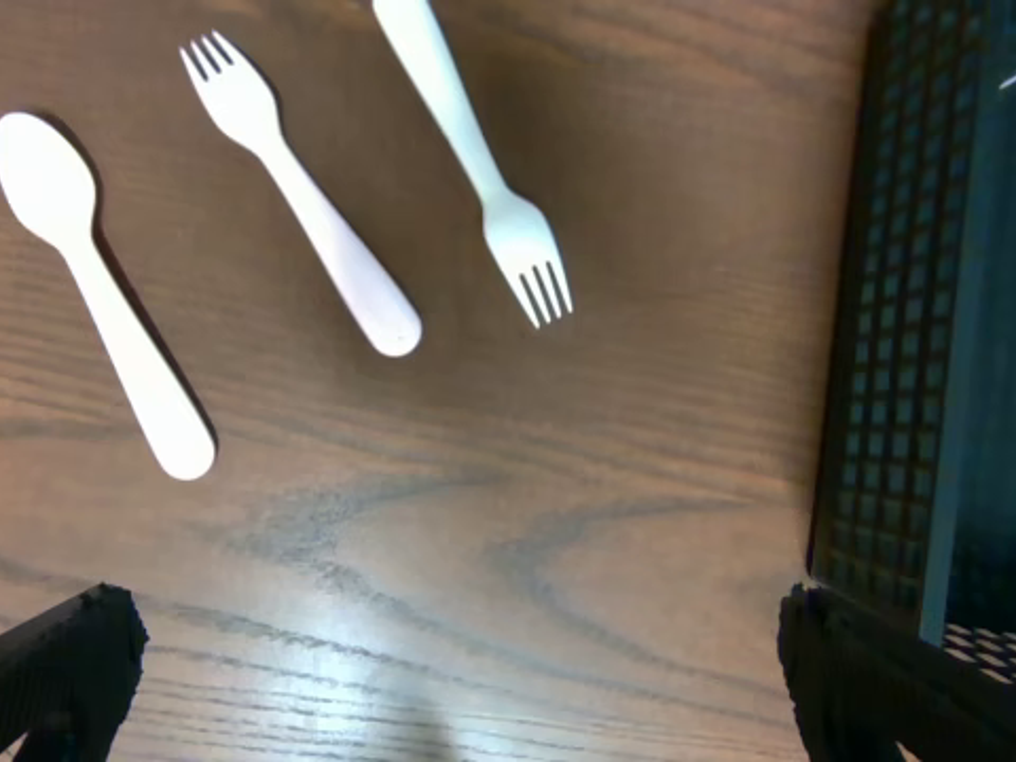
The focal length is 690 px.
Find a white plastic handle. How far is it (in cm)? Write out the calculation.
Location: (159, 401)
Edges: (83, 246), (198, 477)
Size in pixels = sqrt((198 - 83)^2 + (477 - 246)^2) = 258 px
Actual size ≈ 10.6 cm
Distance = focal length * actual size / size in pixels = 690 * 10.6 / 258 = 28.3 cm
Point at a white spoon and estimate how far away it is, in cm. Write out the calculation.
Location: (47, 180)
Edges: (12, 112), (195, 477)
Size in pixels = sqrt((195 - 12)^2 + (477 - 112)^2) = 408 px
Actual size ≈ 16.8 cm
Distance = focal length * actual size / size in pixels = 690 * 16.8 / 408 = 28.4 cm
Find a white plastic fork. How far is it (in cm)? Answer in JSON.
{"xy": [521, 242], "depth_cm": 28.4}
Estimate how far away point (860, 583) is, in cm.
24.9
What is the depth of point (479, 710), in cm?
28.0
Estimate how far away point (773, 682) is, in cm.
28.8
